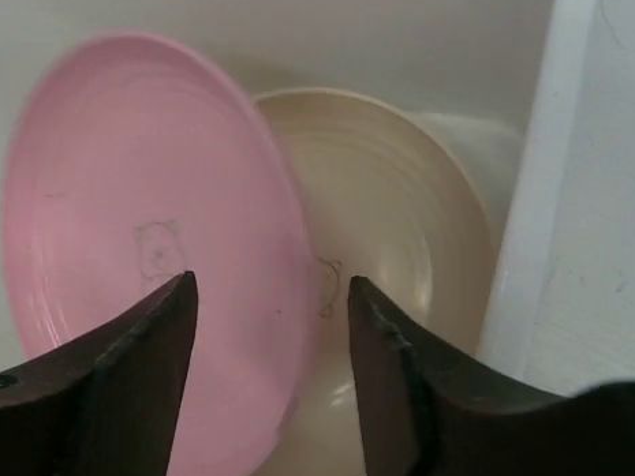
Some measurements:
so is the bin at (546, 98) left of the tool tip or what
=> no
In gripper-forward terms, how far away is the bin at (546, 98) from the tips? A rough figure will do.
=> 4 cm
